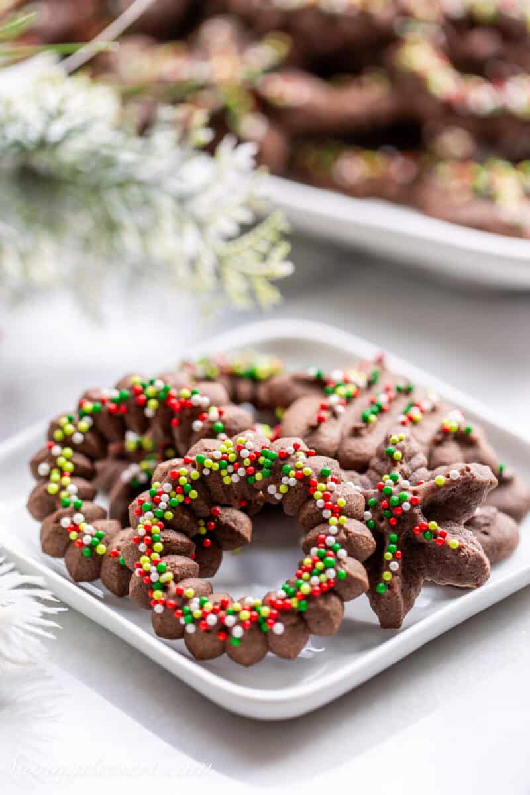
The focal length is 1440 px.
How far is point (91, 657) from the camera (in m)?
0.328
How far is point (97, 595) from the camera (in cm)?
33.2
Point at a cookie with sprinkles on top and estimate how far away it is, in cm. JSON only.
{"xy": [314, 571], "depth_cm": 30.9}
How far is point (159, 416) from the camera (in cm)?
35.3
